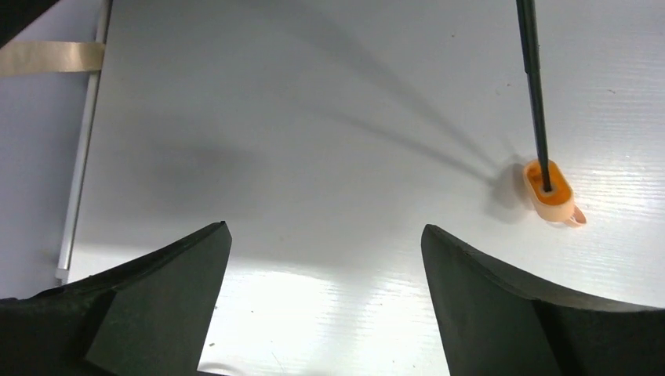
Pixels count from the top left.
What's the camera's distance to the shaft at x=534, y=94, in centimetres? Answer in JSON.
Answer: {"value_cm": 21.7}
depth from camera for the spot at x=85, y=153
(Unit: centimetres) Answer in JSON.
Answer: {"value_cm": 36.1}
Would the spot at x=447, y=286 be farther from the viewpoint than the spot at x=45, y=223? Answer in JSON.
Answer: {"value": false}
